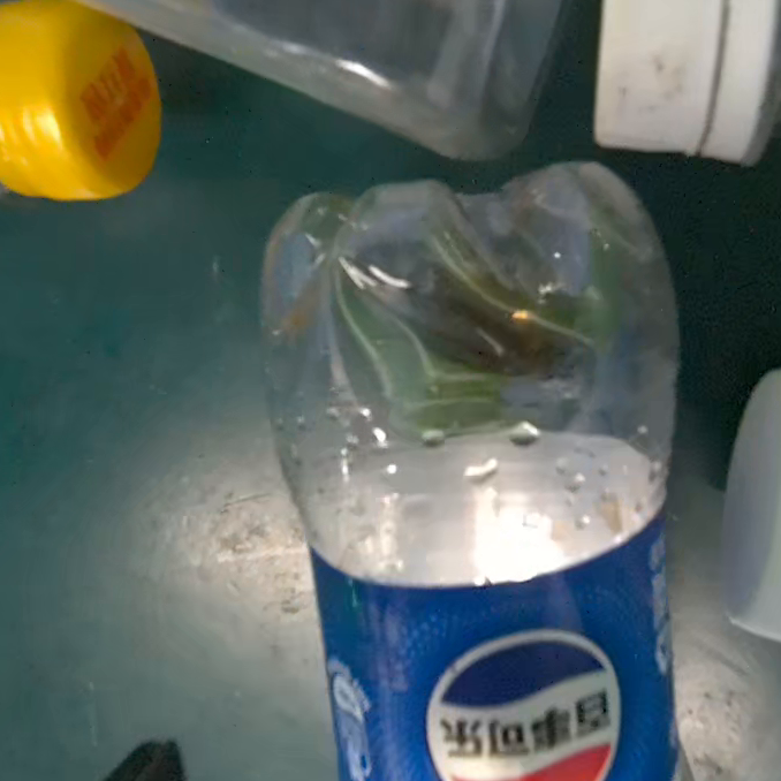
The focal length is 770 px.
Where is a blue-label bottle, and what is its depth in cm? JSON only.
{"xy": [471, 371], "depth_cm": 9.5}
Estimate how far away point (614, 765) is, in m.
0.100
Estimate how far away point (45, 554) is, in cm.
17.6
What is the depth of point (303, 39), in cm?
9.7
